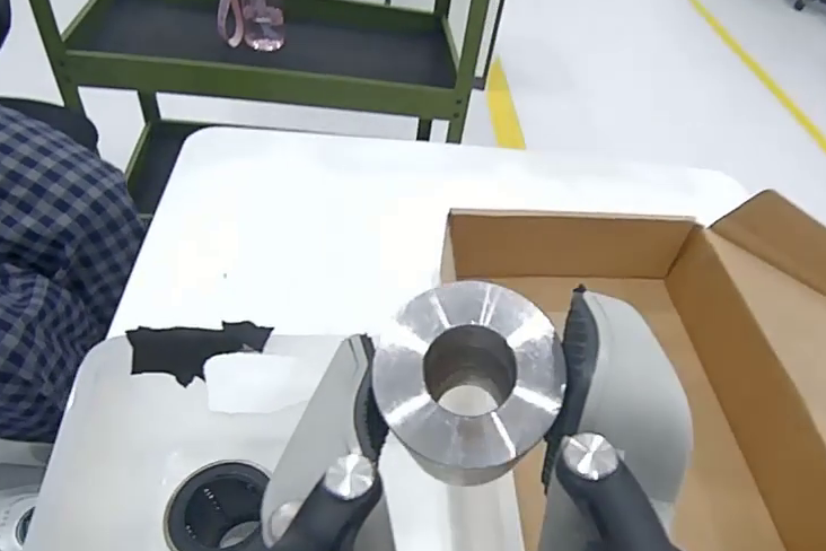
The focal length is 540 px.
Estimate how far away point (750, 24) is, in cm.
300.5
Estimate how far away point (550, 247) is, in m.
0.444
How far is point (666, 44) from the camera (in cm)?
250.2
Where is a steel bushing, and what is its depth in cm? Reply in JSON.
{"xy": [462, 443], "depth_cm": 10.7}
